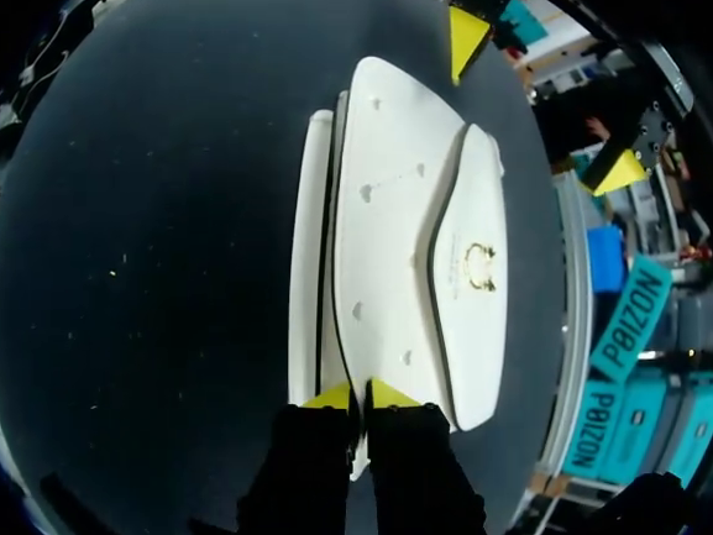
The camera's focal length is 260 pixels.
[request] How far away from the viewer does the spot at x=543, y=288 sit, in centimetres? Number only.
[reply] 29.1
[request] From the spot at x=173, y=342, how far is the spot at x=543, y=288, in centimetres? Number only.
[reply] 39.1
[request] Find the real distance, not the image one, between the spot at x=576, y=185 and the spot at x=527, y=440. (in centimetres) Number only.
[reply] 74.1
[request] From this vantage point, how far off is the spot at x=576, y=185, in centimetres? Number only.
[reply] 57.4
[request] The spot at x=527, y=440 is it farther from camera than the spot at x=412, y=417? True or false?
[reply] True.
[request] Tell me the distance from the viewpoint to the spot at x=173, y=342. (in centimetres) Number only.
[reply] 9.9
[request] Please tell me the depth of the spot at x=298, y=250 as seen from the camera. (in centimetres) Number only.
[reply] 13.5
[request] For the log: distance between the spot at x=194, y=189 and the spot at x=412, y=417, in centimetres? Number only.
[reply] 13.8
